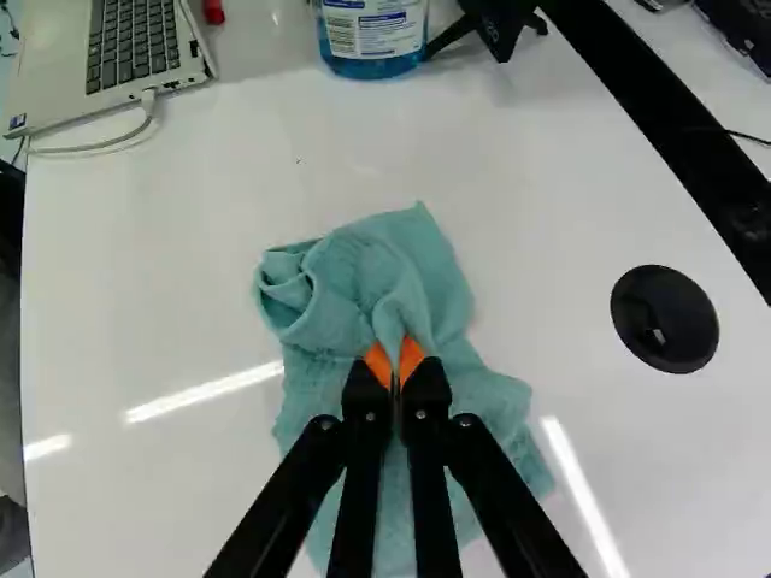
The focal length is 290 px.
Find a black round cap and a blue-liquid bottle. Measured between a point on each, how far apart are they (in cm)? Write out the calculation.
Black round cap: pixel (663, 319), depth ≈ 22.7 cm
Blue-liquid bottle: pixel (372, 36), depth ≈ 26.5 cm
Gap in the image plane ≈ 35.1 cm
Depth gap = 26.5 - 22.7 = 3.8 cm
Straight-line distance = √(gap in the image plane² + depth gap²) = √(35.1² + 3.8²) = 35.3 cm
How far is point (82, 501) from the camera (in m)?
0.184
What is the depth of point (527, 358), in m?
0.219
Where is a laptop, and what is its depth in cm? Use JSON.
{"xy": [133, 41], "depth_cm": 30.3}
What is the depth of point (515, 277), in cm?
23.9
